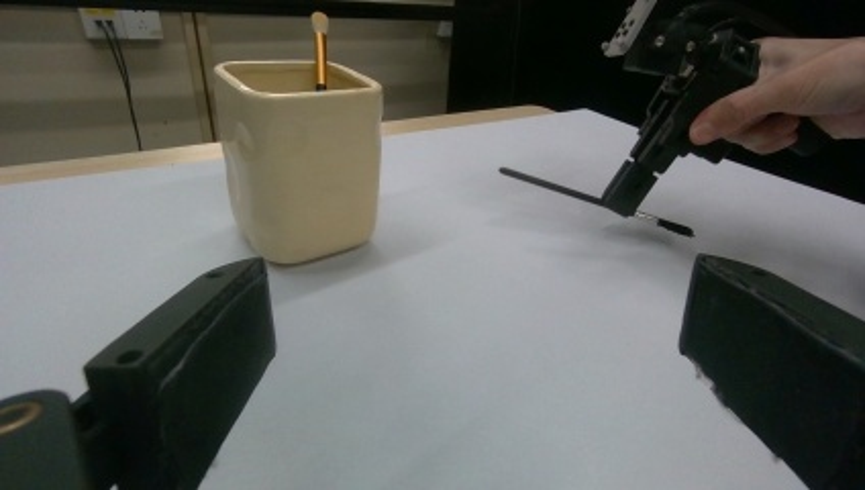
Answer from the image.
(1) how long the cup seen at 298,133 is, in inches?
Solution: 5.3 in
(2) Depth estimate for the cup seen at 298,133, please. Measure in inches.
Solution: 9.3 in
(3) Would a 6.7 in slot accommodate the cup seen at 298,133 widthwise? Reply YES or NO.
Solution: YES
